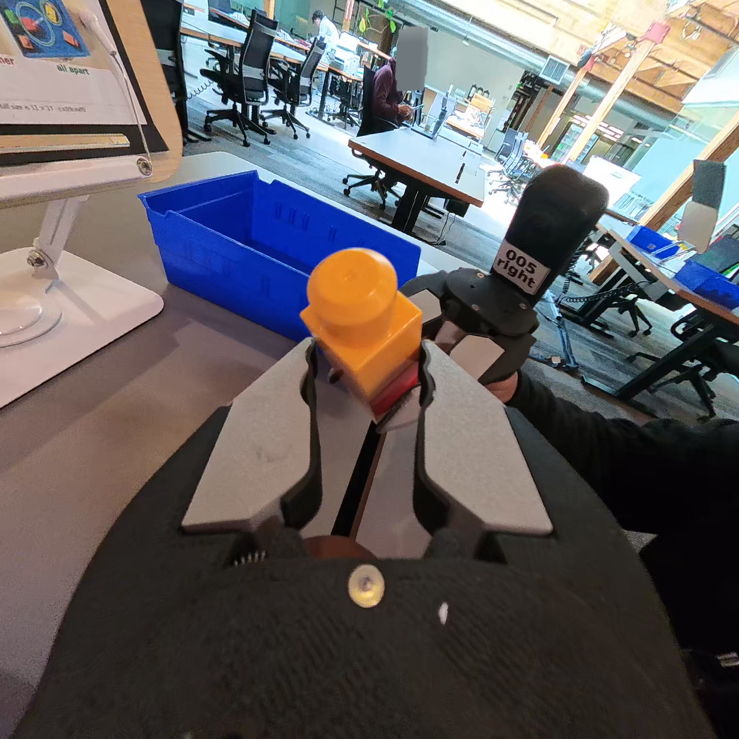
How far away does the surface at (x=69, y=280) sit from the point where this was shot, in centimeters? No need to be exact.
About 34 cm

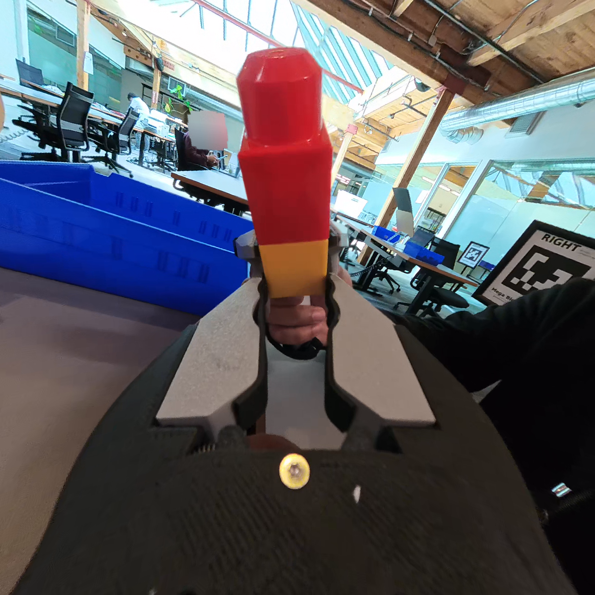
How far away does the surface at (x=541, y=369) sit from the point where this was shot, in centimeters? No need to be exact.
About 34 cm

